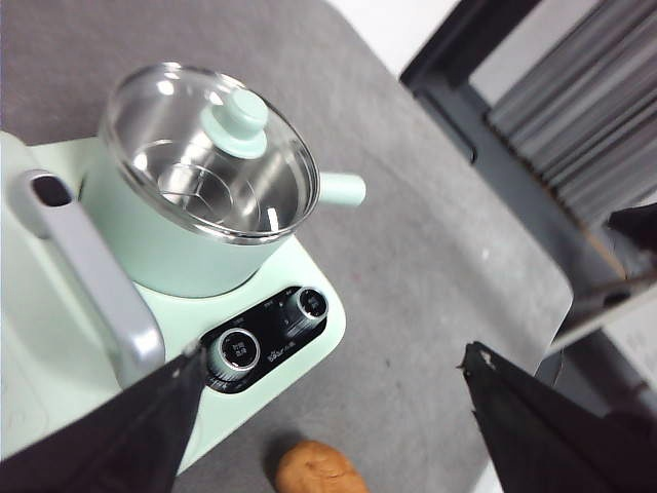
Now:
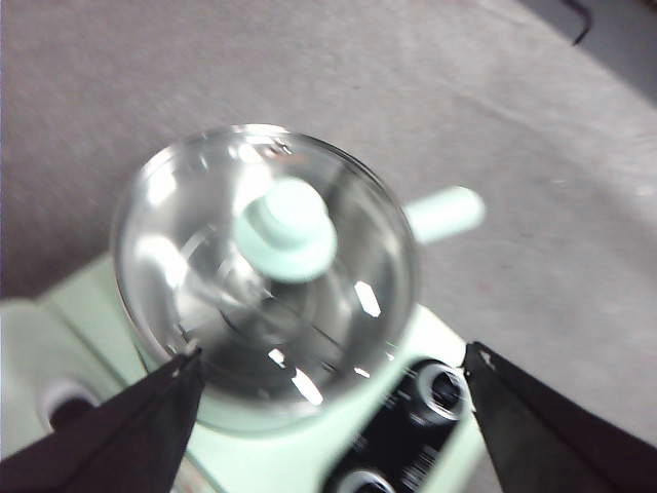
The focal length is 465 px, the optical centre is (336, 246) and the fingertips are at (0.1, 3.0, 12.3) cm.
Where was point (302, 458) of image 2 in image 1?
[191, 316]
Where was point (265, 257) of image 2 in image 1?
[221, 135]
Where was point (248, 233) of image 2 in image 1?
[212, 121]
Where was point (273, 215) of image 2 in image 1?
[237, 104]
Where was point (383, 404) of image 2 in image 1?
[260, 302]
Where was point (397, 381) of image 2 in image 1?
[275, 292]
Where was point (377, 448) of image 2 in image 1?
[249, 327]
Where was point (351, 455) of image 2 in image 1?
[229, 325]
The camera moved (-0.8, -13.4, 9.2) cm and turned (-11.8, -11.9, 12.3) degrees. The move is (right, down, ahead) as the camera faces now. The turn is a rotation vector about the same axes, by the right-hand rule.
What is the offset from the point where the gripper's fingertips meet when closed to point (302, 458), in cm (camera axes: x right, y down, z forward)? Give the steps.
Same point in image 1: (191, 316)
Lens distortion: small
Corrected for the turn = (191, 316) rotated by (11.8, 11.9, -12.3) degrees = (300, 237)
Parallax in y = 237 − 458 = -221 px
Pixels from centre = 237 − 246 = -9 px
Depth = (focal length × move down − pixels from centre × move ahead) ÷ parallax = (465 × (-13.4) − (-9) × 9.2) ÷ (-221) = (-6231 − (-82.8)) ÷ (-221) = -6148.2 ÷ (-221) = 27.8 cm
Right of the camera = (x − centre x) × depth ÷ focal length = (302 − 336) × 27.8 ÷ 465 = -2.0 cm
Down from the camera = (y − centre y) × depth ÷ focal length = (458 − 246) × 27.8 ÷ 465 = 12.7 cm
Offset = (right, down, depth) − fingertips = (-2.0, 12.7, 27.8) − (0.1, 3.0, 12.3) = (-2.1, 9.7, 15.5) cm
Would closing now pinch that exact spot? no
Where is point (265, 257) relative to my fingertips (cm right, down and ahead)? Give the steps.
Same point in image 1: (221, 135)
Lens distortion: small
Corrected for the turn = (221, 135) rotated by (11.8, 11.9, -12.3) degrees = (283, 52)
Parallax in y = 52 − 257 = -205 px
Pixels from centre = 52 − 246 = -194 px
Depth = (focal length × move down − pixels from centre × move ahead) ÷ parallax = (465 × (-13.4) − (-194) × 9.2) ÷ (-205) = (-6231 − (-1784.8)) ÷ (-205) = -4446.2 ÷ (-205) = 21.7 cm
Right of the camera = (x − centre x) × depth ÷ focal length = (265 − 336) × 21.7 ÷ 465 = -3.3 cm
Down from the camera = (y − centre y) × depth ÷ focal length = (257 − 246) × 21.7 ÷ 465 = 0.5 cm
Offset = (right, down, depth) − fingertips = (-3.3, 0.5, 21.7) − (0.1, 3.0, 12.3) = (-3.4, -2.5, 9.4) cm
Would closing now pinch that exact spot? no
